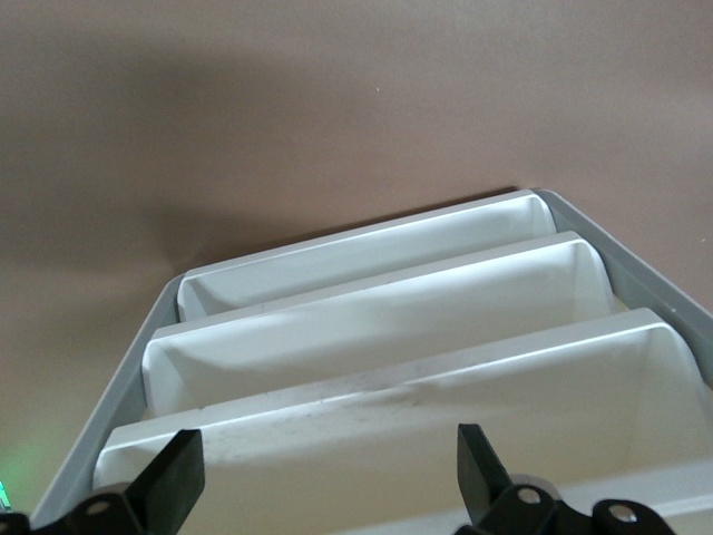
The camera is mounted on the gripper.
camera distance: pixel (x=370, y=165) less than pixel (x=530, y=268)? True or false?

false

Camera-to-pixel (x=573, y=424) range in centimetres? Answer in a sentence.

From where the picture was taken, pixel (x=573, y=424) is about 19.3 centimeters away.

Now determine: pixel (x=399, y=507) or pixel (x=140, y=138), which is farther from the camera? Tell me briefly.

For pixel (x=399, y=507) versus pixel (x=140, y=138), the deeper object is pixel (x=140, y=138).

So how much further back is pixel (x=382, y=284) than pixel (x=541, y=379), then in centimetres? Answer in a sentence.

The depth of pixel (x=382, y=284) minus the depth of pixel (x=541, y=379) comes out to 5.7 centimeters.

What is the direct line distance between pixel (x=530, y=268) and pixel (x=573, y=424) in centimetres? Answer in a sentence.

Measured in 3D, the distance from pixel (x=530, y=268) to pixel (x=573, y=424) is 8.4 centimeters.

